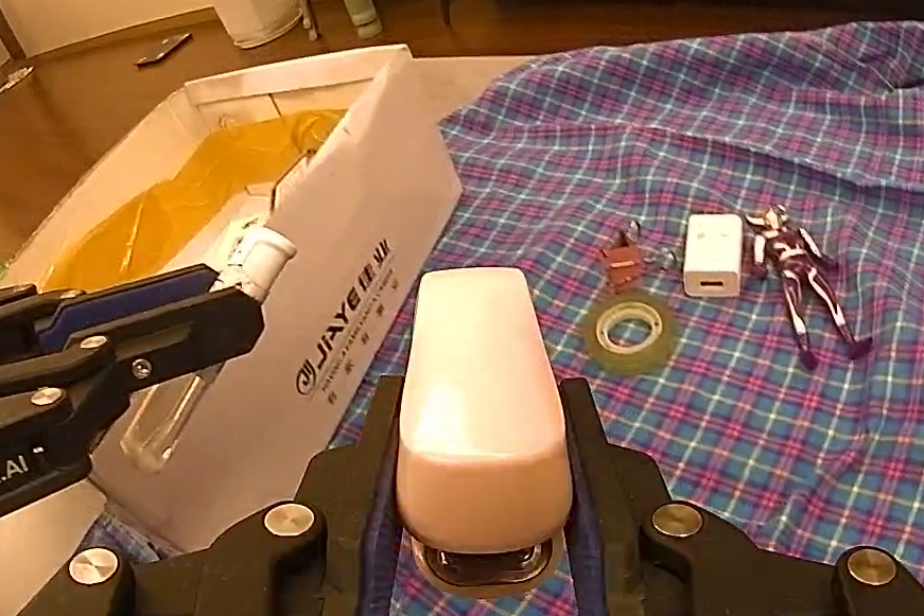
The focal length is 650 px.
In the image, the white box container @ (371, 204) is, relative to the tape roll, on the left.
Sliding the tape roll over to the white box container @ (371, 204) would move it in the image in this vertical direction: up.
In this photo, the way the white box container @ (371, 204) must go, left or right, to reach the white charger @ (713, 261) is right.
